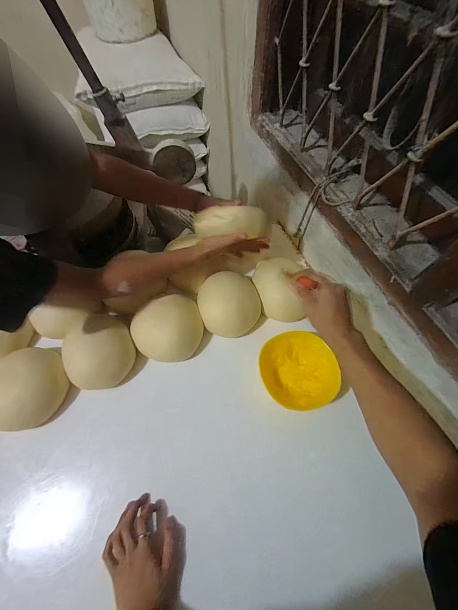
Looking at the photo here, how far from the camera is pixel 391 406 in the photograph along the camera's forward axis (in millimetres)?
354

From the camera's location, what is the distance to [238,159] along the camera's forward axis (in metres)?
0.983

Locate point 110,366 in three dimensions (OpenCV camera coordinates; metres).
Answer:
(-0.263, 0.135, 0.570)

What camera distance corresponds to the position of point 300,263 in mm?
756

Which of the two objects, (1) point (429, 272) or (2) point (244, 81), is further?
(2) point (244, 81)

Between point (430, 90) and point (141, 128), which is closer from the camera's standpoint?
point (430, 90)

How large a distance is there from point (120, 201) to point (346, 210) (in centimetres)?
65.0

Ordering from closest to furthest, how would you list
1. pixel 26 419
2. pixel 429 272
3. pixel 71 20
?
pixel 429 272 → pixel 26 419 → pixel 71 20

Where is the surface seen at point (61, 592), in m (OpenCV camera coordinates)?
(-0.290, 0.497, 0.446)

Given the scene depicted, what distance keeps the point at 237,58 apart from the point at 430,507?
1.084 metres

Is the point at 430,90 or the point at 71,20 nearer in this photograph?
the point at 430,90

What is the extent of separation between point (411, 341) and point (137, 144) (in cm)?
78.3

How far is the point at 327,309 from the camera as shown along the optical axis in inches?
17.27

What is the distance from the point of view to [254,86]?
0.703 metres

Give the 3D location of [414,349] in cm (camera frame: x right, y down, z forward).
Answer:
(35.0, 8.4, 48.6)

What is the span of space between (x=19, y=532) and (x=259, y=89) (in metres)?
1.131

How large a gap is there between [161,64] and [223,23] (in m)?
0.356

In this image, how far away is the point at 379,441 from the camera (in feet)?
1.187

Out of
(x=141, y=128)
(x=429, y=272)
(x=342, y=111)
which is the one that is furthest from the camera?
(x=141, y=128)

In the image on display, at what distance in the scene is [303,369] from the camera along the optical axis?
580 millimetres

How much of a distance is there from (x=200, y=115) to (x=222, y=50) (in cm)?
31.8

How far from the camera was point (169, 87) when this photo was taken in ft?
3.429

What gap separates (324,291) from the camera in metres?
0.443
